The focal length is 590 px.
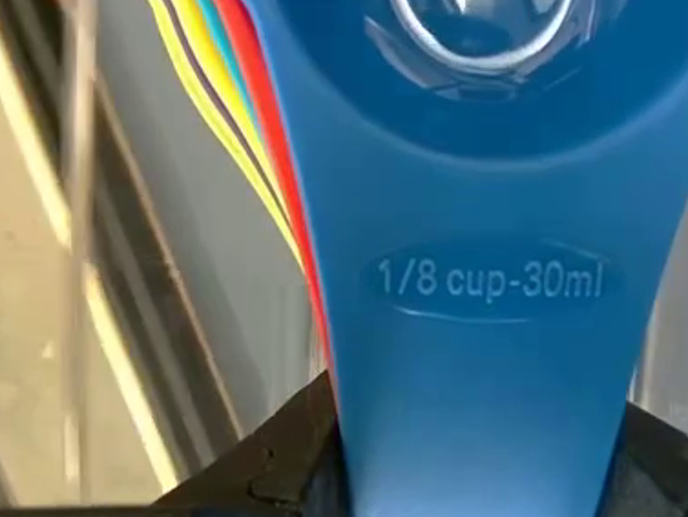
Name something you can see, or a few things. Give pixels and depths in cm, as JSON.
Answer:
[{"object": "blue cup", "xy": [488, 167], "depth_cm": 6.3}]

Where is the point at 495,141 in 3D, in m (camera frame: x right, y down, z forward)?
(0.017, -0.013, 0.064)

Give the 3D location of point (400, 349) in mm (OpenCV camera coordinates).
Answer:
(7, 11, 72)

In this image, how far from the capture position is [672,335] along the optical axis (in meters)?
0.190

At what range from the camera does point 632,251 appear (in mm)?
64

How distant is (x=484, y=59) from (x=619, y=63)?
1.5 centimetres

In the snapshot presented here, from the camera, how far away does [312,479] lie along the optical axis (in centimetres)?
6.4

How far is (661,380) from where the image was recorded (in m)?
0.192

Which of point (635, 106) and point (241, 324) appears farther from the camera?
point (241, 324)

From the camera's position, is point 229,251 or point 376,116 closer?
point 376,116

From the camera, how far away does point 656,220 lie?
0.063 metres

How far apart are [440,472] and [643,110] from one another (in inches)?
1.99

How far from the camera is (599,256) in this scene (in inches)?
2.55

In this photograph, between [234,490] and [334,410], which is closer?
[234,490]

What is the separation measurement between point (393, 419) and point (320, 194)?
0.099ft

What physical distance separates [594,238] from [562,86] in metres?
0.017

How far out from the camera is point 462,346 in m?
0.070

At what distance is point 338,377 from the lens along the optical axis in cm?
7.4
